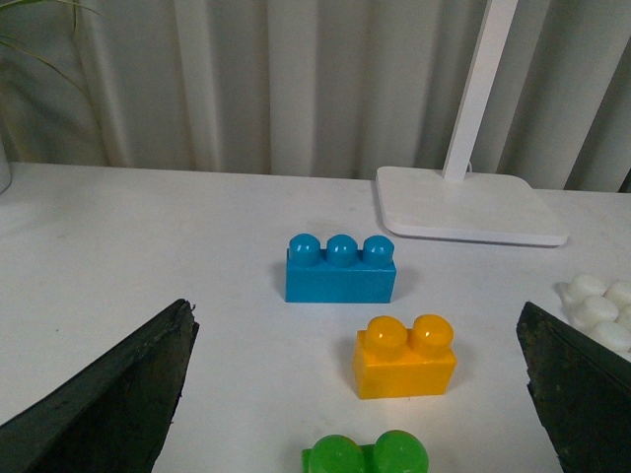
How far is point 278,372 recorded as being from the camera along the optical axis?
29.2cm

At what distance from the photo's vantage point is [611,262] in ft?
1.442

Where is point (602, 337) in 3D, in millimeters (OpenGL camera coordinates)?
(232, -77, -315)

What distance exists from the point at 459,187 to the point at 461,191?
0.011m

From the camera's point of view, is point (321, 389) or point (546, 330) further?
point (321, 389)

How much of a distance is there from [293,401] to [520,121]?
0.572 meters

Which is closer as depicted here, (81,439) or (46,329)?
(81,439)

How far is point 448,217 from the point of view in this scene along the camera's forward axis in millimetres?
466

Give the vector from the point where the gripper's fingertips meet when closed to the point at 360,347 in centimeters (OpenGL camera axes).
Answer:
(2.1, -5.4, -16.9)

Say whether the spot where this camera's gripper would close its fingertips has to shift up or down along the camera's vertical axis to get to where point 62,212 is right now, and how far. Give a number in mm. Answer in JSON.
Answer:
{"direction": "up", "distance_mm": 54}

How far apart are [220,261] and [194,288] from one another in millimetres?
45

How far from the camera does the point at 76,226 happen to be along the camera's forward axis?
447 mm

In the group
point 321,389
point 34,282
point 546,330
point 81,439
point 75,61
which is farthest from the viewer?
point 75,61

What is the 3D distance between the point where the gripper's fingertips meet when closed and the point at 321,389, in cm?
20.0

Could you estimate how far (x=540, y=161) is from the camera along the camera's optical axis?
621 millimetres

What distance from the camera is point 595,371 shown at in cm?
7.5

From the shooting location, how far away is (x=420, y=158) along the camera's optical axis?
0.635 m

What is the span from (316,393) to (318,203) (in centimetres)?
28.8

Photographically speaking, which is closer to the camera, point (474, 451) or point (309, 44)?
point (474, 451)

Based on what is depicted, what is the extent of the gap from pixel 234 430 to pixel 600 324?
0.998 feet

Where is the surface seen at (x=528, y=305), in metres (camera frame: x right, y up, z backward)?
(0.054, -0.016, -0.099)

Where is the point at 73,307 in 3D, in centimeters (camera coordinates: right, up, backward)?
(-21.0, -5.7, -33.9)

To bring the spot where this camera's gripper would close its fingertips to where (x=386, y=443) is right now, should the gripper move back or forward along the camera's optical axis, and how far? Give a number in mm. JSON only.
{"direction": "forward", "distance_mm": 97}

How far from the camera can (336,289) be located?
34.8 cm

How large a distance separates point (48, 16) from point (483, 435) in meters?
0.701

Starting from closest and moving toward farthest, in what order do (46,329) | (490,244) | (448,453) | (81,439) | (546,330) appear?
(81,439) < (546,330) < (448,453) < (46,329) < (490,244)

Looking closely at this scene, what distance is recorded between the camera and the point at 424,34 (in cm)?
52.1
